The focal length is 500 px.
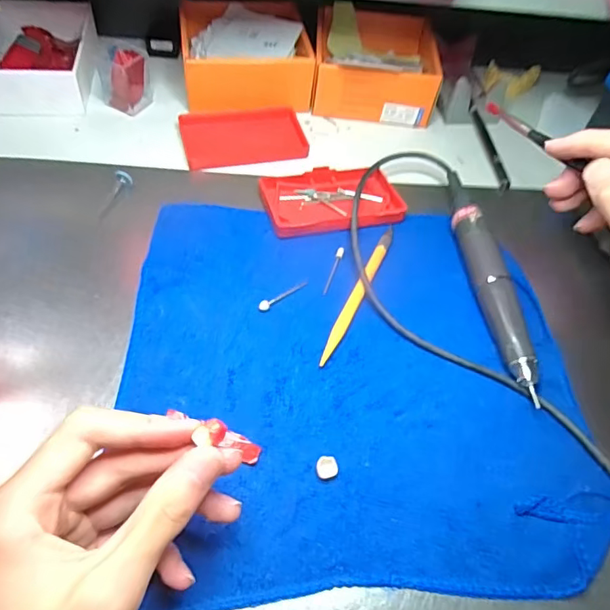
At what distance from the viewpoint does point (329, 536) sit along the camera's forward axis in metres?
0.26

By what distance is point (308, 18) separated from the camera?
492mm

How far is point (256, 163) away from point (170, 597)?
338mm

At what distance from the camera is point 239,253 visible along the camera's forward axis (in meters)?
0.37

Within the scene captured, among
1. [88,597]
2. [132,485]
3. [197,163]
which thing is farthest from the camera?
[197,163]

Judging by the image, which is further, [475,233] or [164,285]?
[475,233]

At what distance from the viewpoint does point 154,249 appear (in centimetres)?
36.3

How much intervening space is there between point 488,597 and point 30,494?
8.85 inches

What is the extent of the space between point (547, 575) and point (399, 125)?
1.310 feet

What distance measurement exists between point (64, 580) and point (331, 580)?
13.1cm

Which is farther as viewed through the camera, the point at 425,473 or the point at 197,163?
the point at 197,163

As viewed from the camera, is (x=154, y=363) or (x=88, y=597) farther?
(x=154, y=363)

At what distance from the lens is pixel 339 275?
1.203 ft

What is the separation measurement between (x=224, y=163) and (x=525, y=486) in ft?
1.11

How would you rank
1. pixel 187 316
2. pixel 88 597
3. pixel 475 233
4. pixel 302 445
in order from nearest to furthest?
1. pixel 88 597
2. pixel 302 445
3. pixel 187 316
4. pixel 475 233

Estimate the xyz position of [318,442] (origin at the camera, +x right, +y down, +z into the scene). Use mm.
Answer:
(8, 79, 291)

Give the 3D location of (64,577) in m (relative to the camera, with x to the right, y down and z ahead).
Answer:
(-0.086, 0.098, 0.180)

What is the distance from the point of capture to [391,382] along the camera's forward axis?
12.67 inches

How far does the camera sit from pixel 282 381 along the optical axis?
1.025 ft

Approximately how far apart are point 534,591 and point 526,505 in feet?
0.14

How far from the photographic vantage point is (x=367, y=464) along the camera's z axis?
0.29 m

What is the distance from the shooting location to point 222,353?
0.32m

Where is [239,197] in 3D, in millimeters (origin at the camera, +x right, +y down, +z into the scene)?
(-57, -93, 438)
